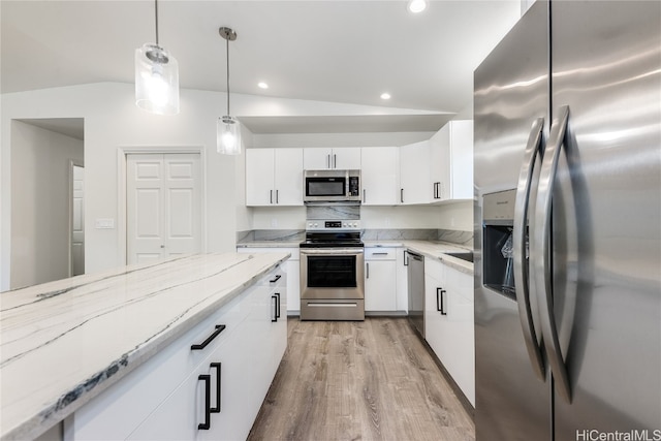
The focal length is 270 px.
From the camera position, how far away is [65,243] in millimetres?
4156

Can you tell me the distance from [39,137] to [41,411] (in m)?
4.95

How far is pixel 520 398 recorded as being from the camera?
0.87 metres

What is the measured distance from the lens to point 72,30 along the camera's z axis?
7.63ft

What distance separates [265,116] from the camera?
3266 mm

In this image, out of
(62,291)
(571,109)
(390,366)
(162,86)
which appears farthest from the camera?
(390,366)

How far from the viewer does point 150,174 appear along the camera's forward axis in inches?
133

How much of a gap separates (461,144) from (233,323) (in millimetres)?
2431

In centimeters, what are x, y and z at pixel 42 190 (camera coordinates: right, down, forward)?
(-396, -41, 378)

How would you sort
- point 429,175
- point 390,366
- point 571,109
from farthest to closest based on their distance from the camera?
point 429,175 > point 390,366 > point 571,109

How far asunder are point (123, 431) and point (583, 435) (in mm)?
1032

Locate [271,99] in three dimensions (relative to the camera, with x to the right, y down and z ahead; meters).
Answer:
(-0.70, -1.43, 3.25)

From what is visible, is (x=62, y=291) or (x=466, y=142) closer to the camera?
(x=62, y=291)

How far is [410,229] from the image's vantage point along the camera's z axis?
3.87 meters

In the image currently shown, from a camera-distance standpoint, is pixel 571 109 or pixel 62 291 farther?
pixel 62 291

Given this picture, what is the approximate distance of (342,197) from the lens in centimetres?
342

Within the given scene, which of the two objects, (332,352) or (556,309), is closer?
(556,309)

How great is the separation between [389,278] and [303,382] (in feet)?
5.31

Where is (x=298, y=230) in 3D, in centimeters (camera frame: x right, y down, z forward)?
(-45, 15, 389)

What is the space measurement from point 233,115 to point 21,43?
189 cm

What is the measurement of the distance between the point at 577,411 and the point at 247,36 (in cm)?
278

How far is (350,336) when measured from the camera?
2.76 metres

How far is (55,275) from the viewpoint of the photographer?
4039mm
